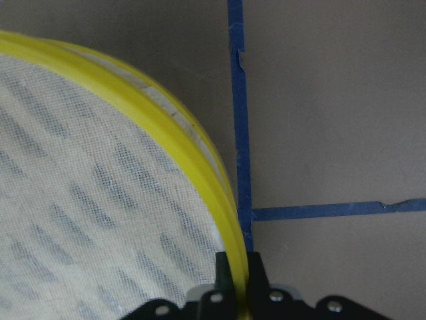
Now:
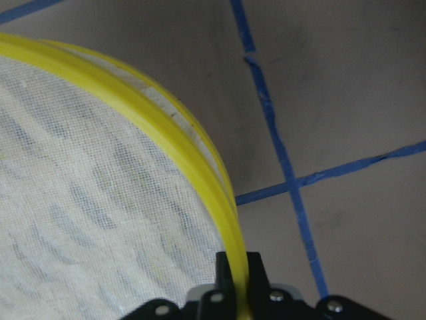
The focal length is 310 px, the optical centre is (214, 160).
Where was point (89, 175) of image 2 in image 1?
moved
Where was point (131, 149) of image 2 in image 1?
moved
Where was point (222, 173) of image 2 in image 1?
moved
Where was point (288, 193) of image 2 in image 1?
out of view
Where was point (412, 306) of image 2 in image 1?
out of view
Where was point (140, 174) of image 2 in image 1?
moved
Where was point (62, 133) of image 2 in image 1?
moved
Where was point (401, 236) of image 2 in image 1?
out of view
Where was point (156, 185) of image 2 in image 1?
moved
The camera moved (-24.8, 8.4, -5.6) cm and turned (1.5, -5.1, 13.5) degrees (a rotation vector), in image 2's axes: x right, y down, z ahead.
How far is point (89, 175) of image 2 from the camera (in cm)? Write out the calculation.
Same point in image 1: it moved, so can't triangulate
Estimated depth ≈ 15.0 cm
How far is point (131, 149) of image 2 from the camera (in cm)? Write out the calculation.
Same point in image 1: it moved, so can't triangulate
Estimated depth ≈ 14.3 cm
